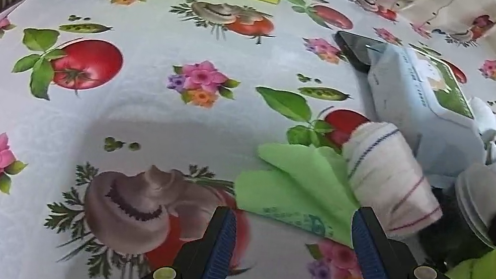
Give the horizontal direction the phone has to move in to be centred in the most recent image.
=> left
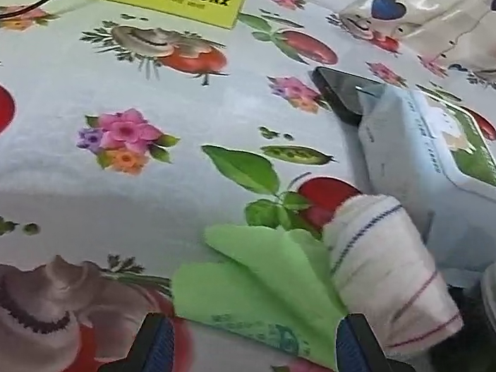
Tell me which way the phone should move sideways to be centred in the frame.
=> left
